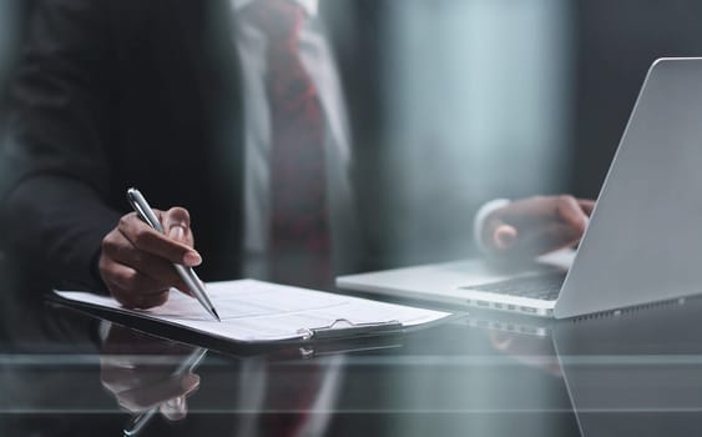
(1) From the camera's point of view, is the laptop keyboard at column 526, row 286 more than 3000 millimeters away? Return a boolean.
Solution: False
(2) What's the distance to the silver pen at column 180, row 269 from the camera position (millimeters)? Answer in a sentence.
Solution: The depth is 1006 millimeters.
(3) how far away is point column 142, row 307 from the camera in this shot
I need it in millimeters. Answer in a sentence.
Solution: That's 1055 millimeters.
